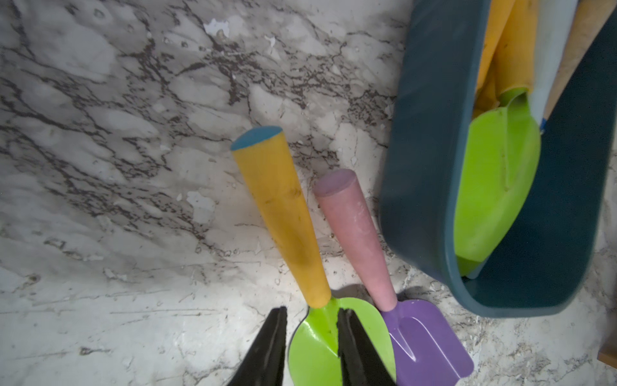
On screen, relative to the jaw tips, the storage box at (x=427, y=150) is higher.
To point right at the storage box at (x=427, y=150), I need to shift 62 mm to the right and 56 mm up.
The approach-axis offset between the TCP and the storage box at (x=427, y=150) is 52 mm.
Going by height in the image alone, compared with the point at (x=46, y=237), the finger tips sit lower.
